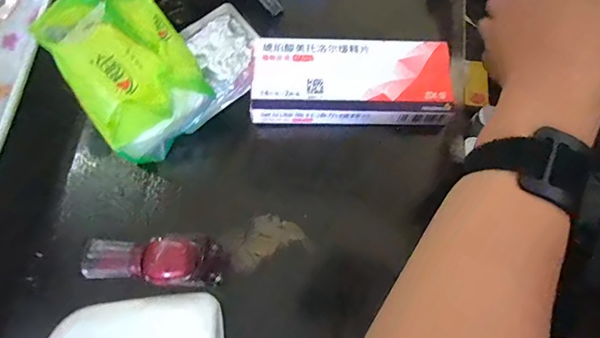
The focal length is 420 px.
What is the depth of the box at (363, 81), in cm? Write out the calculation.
Edge pixels: (251, 82), (453, 84)
True span ≈ 14.0 cm
Apparent span = √((453 − 251)² + (84 − 82)²) = 202 px
Depth = focal length × true span / apparent span = 420 × 14.0 / 202 = 29.1 cm
